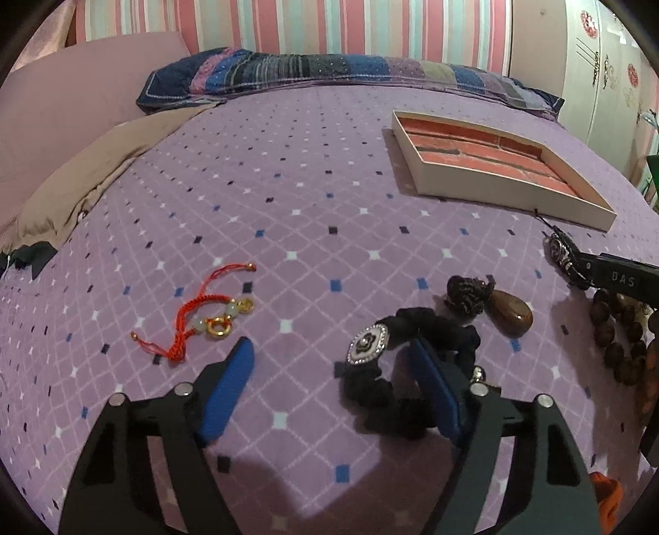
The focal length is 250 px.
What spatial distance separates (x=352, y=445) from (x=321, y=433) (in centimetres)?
1.4

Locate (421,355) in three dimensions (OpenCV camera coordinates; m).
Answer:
(0.038, 0.036, 0.097)

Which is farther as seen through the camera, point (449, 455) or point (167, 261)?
point (167, 261)

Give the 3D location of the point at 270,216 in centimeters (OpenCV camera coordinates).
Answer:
(-5.0, -4.5, 20.4)

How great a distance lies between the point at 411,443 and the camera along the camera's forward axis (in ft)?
0.30

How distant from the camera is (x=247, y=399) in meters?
0.11

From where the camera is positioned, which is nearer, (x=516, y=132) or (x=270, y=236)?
(x=270, y=236)

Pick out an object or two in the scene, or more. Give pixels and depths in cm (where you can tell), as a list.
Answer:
- black scrunchie (418, 321): 12.0 cm
- tan cloth (95, 177)
- bed (288, 214): 20.4 cm
- wardrobe (610, 70)
- patchwork pillow (330, 70): 79.5 cm

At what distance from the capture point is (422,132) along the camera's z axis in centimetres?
37.4

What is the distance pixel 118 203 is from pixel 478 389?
1.413 ft

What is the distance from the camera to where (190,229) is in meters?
0.20

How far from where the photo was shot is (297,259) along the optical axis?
16.7 cm

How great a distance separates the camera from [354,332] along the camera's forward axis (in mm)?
131

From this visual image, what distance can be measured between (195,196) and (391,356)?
0.25 metres

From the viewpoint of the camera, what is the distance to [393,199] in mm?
219

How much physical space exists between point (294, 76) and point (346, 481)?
1136 mm

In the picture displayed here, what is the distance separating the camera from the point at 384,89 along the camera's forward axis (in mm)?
737

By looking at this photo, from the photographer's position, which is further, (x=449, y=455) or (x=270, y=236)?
(x=270, y=236)
